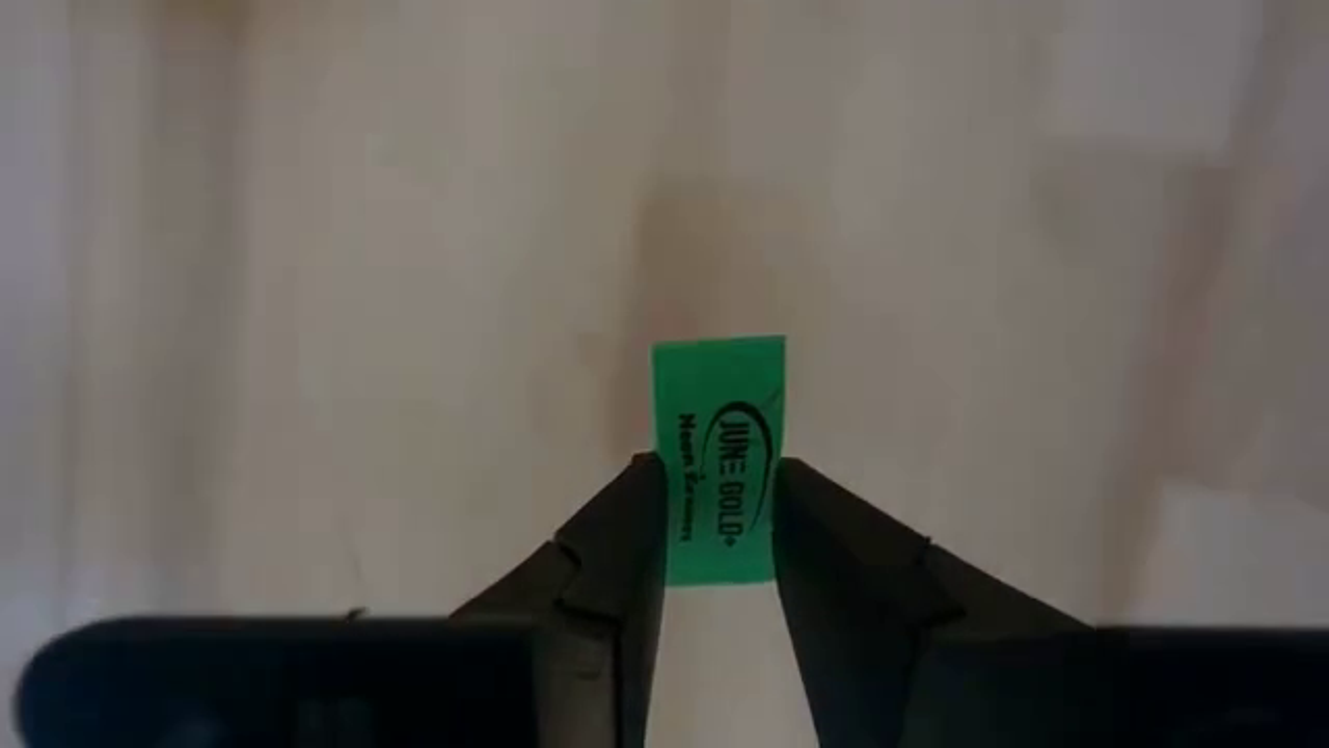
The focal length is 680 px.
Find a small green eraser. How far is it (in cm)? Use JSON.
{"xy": [721, 406], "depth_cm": 10.3}
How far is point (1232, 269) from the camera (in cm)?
16.4
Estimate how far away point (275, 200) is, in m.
0.182
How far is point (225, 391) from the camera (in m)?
0.191
